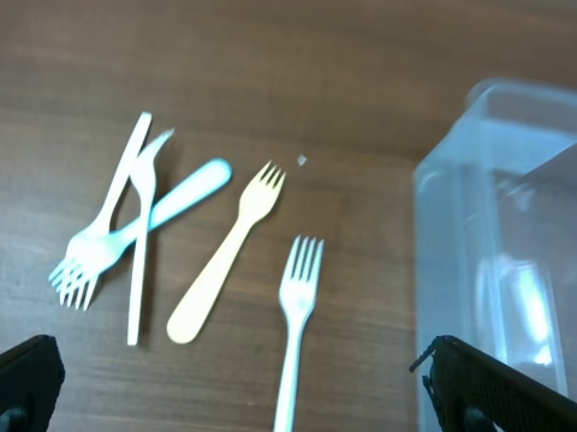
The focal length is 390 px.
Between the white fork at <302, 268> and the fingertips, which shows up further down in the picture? the fingertips
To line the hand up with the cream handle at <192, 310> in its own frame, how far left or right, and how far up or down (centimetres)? left by 4.0 and down by 11.1
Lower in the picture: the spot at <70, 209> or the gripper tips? the gripper tips
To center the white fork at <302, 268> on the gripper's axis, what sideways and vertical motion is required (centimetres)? right by 4.2 and down by 9.6
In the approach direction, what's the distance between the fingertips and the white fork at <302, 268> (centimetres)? 18.4
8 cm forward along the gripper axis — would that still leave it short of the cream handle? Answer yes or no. yes
